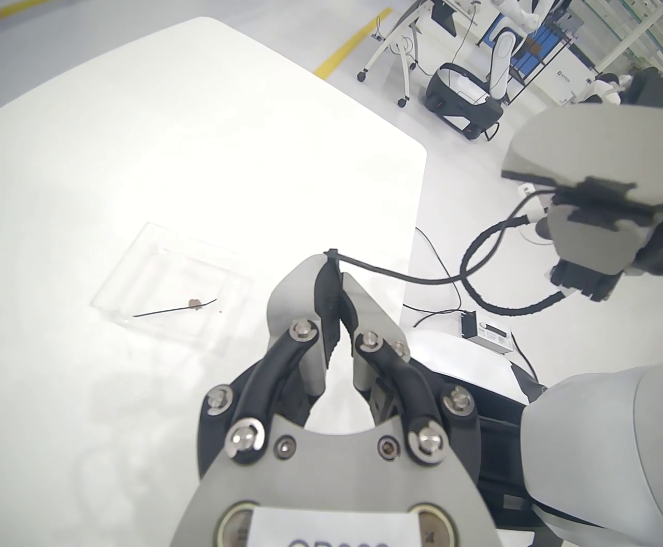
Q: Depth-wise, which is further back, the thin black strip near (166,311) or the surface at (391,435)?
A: The thin black strip near (166,311).
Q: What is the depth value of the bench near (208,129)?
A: 368 millimetres.
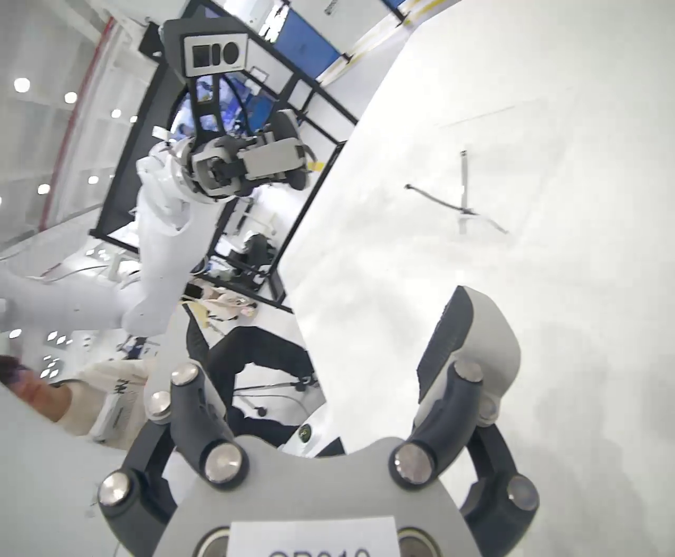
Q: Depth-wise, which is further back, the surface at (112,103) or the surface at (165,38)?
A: The surface at (112,103).
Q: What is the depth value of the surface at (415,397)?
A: 205 millimetres.
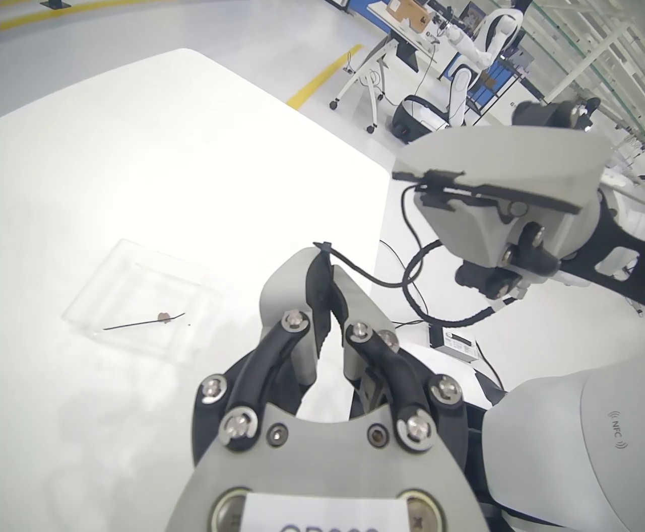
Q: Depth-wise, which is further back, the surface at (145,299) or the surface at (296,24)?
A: The surface at (296,24).
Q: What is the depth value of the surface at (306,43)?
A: 2794 millimetres.
